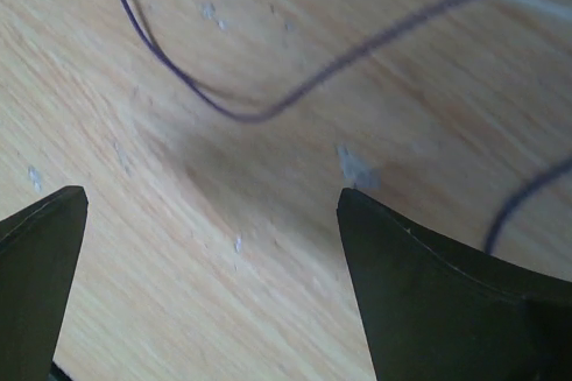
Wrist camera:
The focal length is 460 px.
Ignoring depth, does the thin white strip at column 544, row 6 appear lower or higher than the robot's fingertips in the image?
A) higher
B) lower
A) higher
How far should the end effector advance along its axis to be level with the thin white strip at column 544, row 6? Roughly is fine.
3 centimetres
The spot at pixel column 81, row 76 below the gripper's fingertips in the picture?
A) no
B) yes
A) no
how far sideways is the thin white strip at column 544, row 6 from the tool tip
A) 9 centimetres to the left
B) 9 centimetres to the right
B) 9 centimetres to the right
